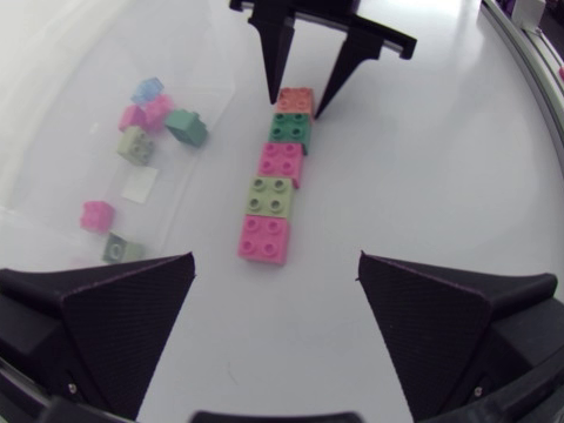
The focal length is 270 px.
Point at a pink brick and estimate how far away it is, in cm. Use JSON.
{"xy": [264, 239], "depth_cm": 18.7}
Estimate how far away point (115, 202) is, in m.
0.260
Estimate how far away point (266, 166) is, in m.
0.211
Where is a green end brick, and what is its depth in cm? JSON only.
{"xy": [290, 123], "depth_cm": 22.5}
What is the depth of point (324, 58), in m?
0.277
